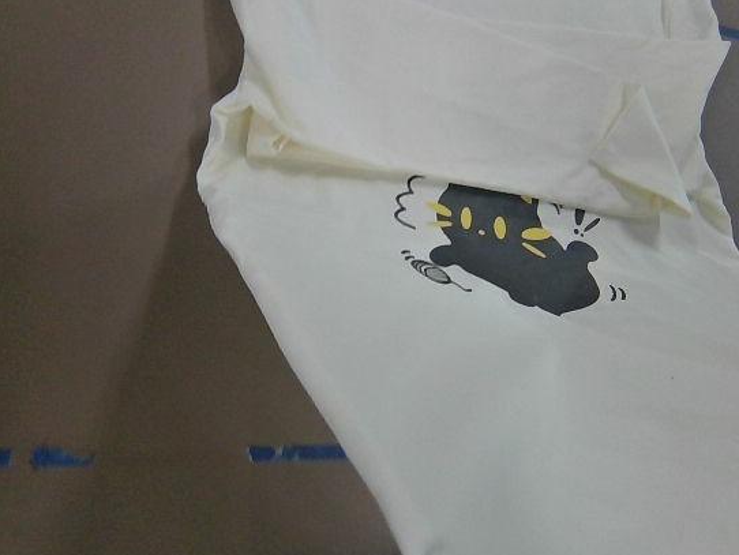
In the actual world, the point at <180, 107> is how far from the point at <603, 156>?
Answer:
About 30.1 centimetres, straight-line.
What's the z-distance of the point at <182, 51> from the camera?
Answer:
The point at <182, 51> sits about 42.0 centimetres away.
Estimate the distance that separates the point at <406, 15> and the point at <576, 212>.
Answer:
About 18.3 centimetres, straight-line.
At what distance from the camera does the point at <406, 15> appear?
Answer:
Somewhere near 42.3 centimetres.
